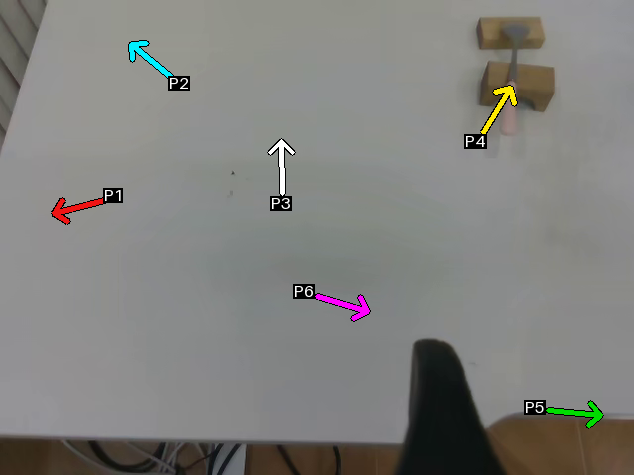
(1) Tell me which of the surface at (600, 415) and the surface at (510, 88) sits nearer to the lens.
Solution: The surface at (600, 415).
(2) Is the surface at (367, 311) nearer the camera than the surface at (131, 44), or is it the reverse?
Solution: The surface at (367, 311).
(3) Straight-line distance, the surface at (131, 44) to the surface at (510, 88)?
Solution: 381 mm.
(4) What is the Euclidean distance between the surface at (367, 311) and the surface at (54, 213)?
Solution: 291 mm.
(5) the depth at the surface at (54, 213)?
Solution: 545 mm.
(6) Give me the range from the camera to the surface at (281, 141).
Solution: 573 mm.
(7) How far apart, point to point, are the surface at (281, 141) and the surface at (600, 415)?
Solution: 353 mm.
